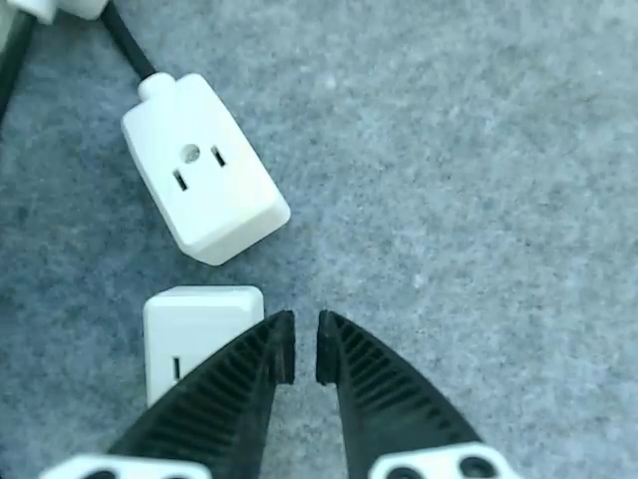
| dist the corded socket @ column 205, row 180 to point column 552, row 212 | 10.9 centimetres |
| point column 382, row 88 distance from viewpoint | 15.0 centimetres |
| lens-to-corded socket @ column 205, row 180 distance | 12.4 centimetres |
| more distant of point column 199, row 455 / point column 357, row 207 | point column 357, row 207 |
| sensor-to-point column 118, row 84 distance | 15.1 centimetres |
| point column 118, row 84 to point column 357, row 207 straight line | 9.0 centimetres |
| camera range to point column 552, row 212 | 14.7 centimetres |
